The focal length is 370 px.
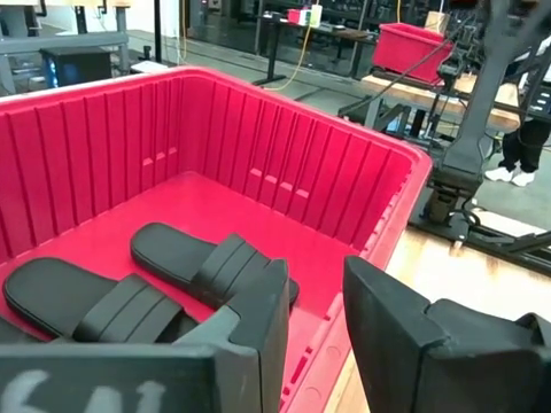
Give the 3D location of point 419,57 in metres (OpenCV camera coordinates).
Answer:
(0.828, -0.854, 2.112)

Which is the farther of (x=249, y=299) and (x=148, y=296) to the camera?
(x=148, y=296)

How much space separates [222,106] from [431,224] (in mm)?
472

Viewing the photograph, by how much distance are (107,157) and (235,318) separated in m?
0.562

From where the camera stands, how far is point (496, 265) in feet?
2.248

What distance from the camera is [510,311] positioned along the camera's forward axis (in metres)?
0.582

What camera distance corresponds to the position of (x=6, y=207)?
450 millimetres

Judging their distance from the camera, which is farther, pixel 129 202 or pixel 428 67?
pixel 428 67

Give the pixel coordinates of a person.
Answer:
(528,143)

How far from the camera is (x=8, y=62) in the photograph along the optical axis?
3.049 m

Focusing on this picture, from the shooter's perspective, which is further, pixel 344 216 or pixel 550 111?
pixel 550 111

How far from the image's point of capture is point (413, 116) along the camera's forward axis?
10.198ft

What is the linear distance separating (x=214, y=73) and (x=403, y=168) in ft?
1.233

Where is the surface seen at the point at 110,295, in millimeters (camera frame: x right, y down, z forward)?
(-175, 95, 398)

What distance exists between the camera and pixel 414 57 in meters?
2.128

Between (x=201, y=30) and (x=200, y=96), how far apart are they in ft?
19.724

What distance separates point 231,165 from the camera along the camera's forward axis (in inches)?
28.65

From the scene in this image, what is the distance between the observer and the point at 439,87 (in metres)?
1.917
